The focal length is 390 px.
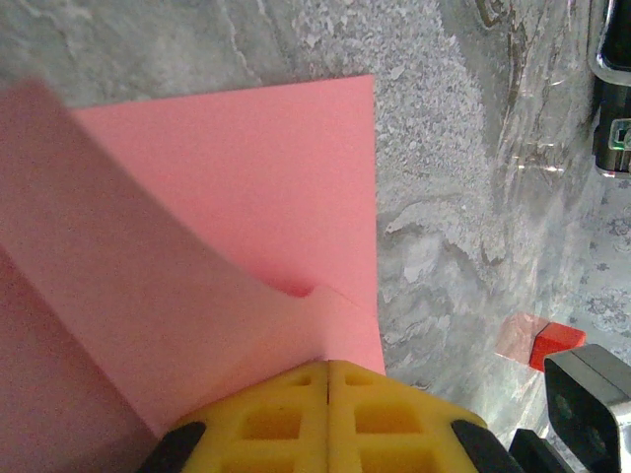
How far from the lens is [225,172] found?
0.205 feet

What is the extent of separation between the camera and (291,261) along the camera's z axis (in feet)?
0.258

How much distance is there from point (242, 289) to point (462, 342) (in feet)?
0.464

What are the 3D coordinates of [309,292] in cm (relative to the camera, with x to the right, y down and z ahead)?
(-0.2, 1.2, 8.5)

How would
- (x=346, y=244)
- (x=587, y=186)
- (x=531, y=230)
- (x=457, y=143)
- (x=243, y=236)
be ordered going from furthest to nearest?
1. (x=587, y=186)
2. (x=531, y=230)
3. (x=457, y=143)
4. (x=346, y=244)
5. (x=243, y=236)

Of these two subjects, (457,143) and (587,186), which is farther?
(587,186)

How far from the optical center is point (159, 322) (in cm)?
5.9

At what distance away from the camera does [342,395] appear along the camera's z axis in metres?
0.071

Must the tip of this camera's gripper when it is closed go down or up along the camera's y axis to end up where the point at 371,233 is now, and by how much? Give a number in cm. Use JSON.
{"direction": "up", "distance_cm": 3.6}

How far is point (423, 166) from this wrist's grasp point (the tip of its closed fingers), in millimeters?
66

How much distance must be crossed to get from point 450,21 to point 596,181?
37.9 cm

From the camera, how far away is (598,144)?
282mm

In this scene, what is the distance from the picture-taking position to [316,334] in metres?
0.089

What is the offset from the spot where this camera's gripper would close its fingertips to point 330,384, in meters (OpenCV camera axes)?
(0.001, -0.006, -0.017)

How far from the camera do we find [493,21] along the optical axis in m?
0.126

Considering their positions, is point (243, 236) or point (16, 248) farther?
point (243, 236)

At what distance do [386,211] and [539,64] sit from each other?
0.126 metres

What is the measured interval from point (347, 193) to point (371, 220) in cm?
1.3

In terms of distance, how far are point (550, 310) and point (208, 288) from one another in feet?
1.230

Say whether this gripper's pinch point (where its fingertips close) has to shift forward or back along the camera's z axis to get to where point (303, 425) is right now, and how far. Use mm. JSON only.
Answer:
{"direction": "back", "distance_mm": 31}

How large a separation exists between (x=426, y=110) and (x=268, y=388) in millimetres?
82

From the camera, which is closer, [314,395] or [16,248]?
[16,248]

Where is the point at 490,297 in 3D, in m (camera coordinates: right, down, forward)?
(0.086, 0.030, 0.196)

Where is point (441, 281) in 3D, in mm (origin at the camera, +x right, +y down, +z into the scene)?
(45, 16, 142)

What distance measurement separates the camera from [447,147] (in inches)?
4.76

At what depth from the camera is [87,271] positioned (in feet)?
0.163

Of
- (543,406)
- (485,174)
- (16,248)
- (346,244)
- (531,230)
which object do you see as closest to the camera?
(16,248)
